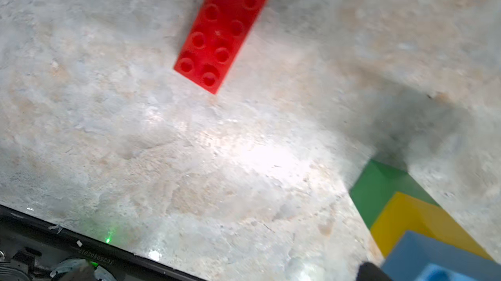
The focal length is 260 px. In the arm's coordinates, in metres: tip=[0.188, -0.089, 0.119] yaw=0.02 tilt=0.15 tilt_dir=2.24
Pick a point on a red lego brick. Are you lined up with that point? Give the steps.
Red lego brick: pixel (235, 0)
Going straight down, the gripper lands at: (238, 140)
Error right in the image ≈ -0.001 m
Error up in the image ≈ 0.090 m
Image right, in the arm's axes = (cos(yaw), sin(yaw)) = (cos(0.02), sin(0.02)) = (1.000, 0.020)
Image up, in the arm's axes = (-sin(yaw), cos(yaw)) = (-0.020, 1.000)
Move = error right × image right + error up × image up = -0.001 × (1.000, 0.020) + 0.090 × (-0.020, 1.000) = (-0.003, 0.090) m
Target = tip + move = (0.188, -0.089) + (-0.003, 0.090) = (0.185, 0.001) m
Distance to move = √((-0.003)² + 0.090²) = 0.090 m
Lined up (within 0.02 m)? 0.090 ≥ 0.02, so no
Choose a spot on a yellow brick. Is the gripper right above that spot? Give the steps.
Yellow brick: pixel (408, 213)
Going straight down, the gripper lands at: (238, 140)
Error right in the image ≈ 0.096 m
Error up in the image ≈ -0.014 m
Image right, in the arm's axes = (cos(yaw), sin(yaw)) = (cos(0.02), sin(0.02)) = (1.000, 0.020)
Image up, in the arm's axes = (-sin(yaw), cos(yaw)) = (-0.020, 1.000)
Move = error right × image right + error up × image up = 0.096 × (1.000, 0.020) + (-0.014) × (-0.020, 1.000) = (0.096, -0.012) m
Target = tip + move = (0.188, -0.089) + (0.096, -0.012) = (0.284, -0.101) m
Distance to move = √(0.096² + (-0.012)²) = 0.097 m
Lined up (within 0.02 m)? 0.097 ≥ 0.02, so no
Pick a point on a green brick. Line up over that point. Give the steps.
Green brick: pixel (382, 179)
Going straight down, the gripper lands at: (238, 140)
Error right in the image ≈ 0.097 m
Error up in the image ≈ -0.014 m
Image right, in the arm's axes = (cos(yaw), sin(yaw)) = (cos(0.02), sin(0.02)) = (1.000, 0.020)
Image up, in the arm's axes = (-sin(yaw), cos(yaw)) = (-0.020, 1.000)
Move = error right × image right + error up × image up = 0.097 × (1.000, 0.020) + (-0.014) × (-0.020, 1.000) = (0.097, -0.012) m
Target = tip + move = (0.188, -0.089) + (0.097, -0.012) = (0.285, -0.101) m
Distance to move = √(0.097² + (-0.012)²) = 0.098 m
Already lined up (within 0.02 m)? 0.098 ≥ 0.02, so no
